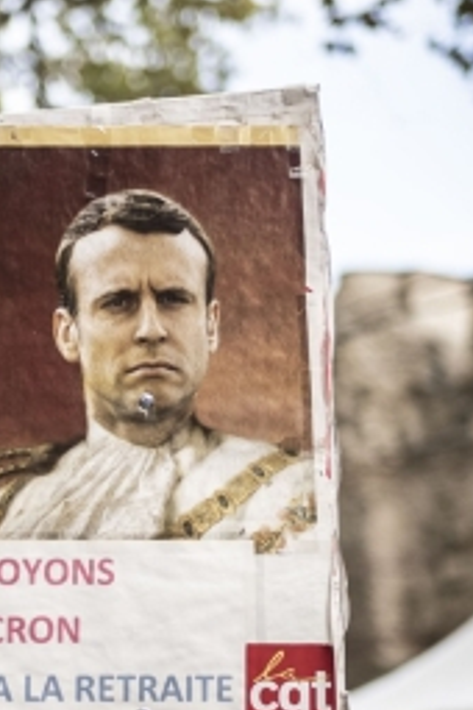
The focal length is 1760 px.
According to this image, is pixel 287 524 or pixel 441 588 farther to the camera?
pixel 441 588

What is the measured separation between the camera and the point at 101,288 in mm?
3550

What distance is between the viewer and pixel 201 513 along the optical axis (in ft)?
11.3

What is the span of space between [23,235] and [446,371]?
17.5m

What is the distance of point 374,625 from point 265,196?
57.7ft

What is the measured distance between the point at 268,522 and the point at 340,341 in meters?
18.0

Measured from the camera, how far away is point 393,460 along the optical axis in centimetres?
2100

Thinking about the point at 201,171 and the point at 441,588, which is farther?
the point at 441,588

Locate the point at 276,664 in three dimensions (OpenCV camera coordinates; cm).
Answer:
(8, 59, 337)

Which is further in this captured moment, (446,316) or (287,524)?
(446,316)

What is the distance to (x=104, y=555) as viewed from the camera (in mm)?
3394

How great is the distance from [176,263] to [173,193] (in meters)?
0.14

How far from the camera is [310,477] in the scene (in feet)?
11.4

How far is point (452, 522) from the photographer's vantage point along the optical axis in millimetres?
20536

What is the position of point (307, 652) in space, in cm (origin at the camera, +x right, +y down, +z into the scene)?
(14, 57, 337)

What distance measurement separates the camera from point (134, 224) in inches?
141

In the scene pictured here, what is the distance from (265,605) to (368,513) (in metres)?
17.7

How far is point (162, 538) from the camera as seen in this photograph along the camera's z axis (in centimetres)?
342

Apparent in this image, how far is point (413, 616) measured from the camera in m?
20.7

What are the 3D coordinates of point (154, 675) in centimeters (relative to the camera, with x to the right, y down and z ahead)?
(-16, 62, 337)

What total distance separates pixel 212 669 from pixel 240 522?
0.29m
